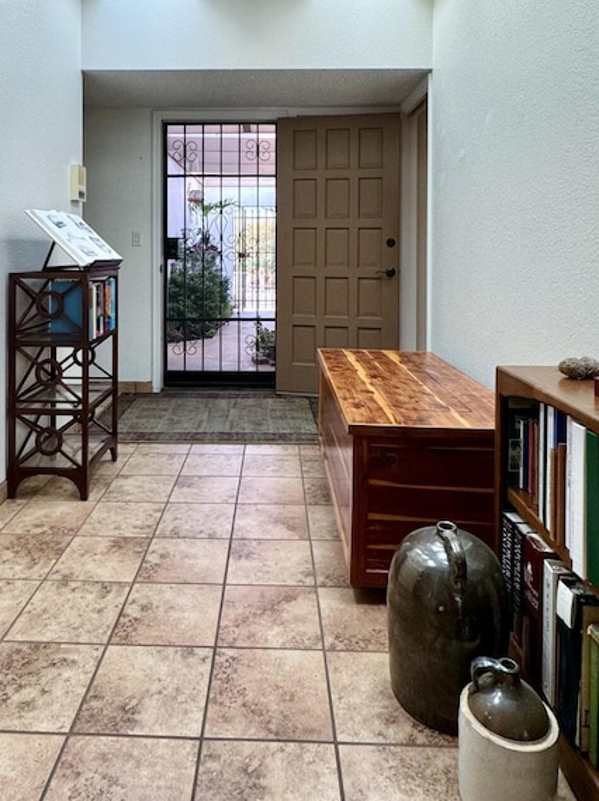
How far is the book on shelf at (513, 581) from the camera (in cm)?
151.9
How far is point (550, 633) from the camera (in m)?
1.305
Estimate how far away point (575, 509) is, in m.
1.185
